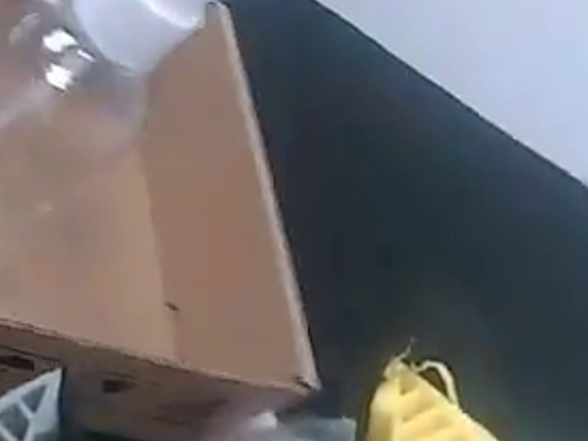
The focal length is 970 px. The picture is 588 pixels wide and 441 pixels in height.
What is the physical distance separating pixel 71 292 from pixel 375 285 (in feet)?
0.570

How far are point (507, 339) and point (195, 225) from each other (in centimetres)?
23.2

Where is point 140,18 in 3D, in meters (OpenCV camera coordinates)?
(-0.032, -0.043, 0.203)

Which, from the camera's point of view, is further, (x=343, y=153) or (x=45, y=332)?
(x=343, y=153)

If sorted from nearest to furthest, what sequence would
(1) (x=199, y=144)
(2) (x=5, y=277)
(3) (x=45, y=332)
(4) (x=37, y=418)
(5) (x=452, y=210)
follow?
1. (4) (x=37, y=418)
2. (3) (x=45, y=332)
3. (2) (x=5, y=277)
4. (1) (x=199, y=144)
5. (5) (x=452, y=210)

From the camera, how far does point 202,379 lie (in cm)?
26.4

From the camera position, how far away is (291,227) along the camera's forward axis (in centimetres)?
41.8

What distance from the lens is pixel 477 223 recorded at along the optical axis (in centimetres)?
55.3

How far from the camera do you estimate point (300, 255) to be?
41.2cm

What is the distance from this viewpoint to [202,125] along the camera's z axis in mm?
346

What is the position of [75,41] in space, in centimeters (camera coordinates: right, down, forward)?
(-4.8, -4.0, 21.3)

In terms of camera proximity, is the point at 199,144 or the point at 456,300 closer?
the point at 199,144

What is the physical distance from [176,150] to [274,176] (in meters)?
0.082

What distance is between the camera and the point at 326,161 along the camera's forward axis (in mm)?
466

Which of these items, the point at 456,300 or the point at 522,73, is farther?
the point at 522,73

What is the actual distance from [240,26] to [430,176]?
0.141m

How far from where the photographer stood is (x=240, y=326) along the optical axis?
30.8 centimetres

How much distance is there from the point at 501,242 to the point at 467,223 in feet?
0.108

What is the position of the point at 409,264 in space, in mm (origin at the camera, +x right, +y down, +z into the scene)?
(55, 21, 475)

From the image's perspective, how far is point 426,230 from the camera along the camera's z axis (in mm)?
506

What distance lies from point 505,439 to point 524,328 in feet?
0.285

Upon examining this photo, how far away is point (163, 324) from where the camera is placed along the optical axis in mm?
331

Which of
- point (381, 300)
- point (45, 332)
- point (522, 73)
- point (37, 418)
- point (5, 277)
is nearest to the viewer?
point (37, 418)
